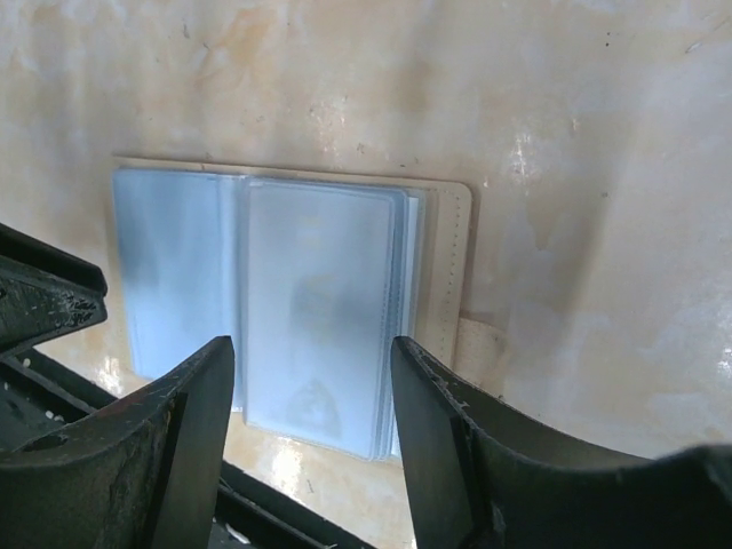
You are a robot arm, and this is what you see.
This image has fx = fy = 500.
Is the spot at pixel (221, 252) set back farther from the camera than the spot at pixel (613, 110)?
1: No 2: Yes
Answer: 2
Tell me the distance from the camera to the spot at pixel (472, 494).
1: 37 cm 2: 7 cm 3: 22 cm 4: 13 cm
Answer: 2
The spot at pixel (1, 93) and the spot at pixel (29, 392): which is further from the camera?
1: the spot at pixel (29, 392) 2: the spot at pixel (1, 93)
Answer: 1
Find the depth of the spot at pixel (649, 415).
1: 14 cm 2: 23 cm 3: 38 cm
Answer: 1
